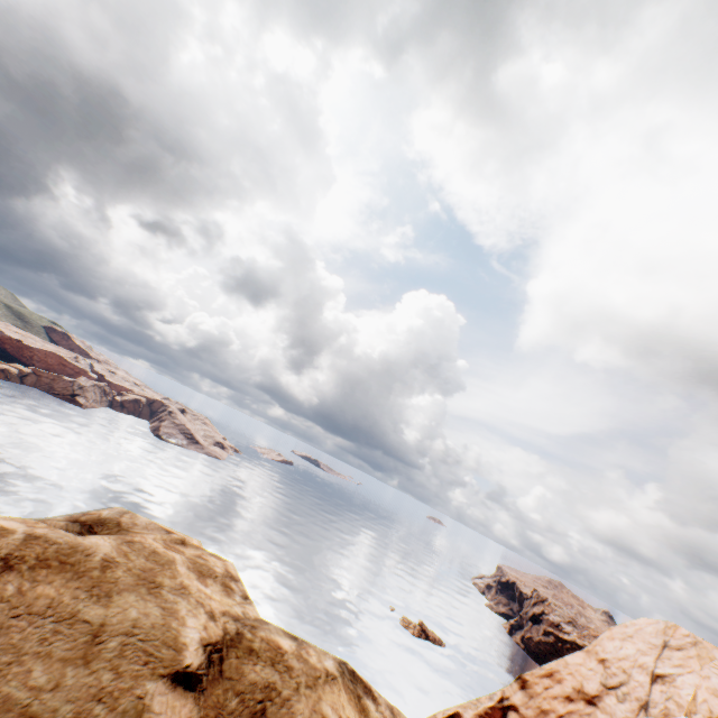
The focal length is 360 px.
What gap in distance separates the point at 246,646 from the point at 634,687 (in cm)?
6257

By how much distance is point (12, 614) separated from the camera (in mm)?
2914

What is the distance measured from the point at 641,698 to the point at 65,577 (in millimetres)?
62646

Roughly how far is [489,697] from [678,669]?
24.2m

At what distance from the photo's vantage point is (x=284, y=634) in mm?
3639

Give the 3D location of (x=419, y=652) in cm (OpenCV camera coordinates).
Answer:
(1167, 5705, 6981)

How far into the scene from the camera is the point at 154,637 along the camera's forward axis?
2975 millimetres

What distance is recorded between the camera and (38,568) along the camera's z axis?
3.34 m

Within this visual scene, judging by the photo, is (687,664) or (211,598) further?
(687,664)

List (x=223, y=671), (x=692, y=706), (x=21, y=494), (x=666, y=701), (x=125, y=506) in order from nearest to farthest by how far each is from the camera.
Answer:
(x=223, y=671)
(x=692, y=706)
(x=666, y=701)
(x=21, y=494)
(x=125, y=506)

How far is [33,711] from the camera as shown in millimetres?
2299

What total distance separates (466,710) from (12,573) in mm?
67494

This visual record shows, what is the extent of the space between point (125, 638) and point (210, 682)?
0.77 m

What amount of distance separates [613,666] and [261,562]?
199ft

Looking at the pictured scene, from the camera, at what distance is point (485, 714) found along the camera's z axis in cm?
4934

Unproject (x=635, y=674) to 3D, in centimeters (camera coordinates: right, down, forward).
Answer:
(3324, 3796, 4316)

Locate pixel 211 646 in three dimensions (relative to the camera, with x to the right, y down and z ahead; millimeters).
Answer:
(-1277, 2491, 3107)

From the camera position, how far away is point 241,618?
361 cm

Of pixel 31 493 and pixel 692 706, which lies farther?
pixel 31 493

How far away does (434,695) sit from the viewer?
58344 millimetres

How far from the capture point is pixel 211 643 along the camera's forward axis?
3.14 metres

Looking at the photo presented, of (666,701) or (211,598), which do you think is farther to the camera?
(666,701)

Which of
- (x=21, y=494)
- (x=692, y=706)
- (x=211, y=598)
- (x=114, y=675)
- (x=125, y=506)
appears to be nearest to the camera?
(x=114, y=675)
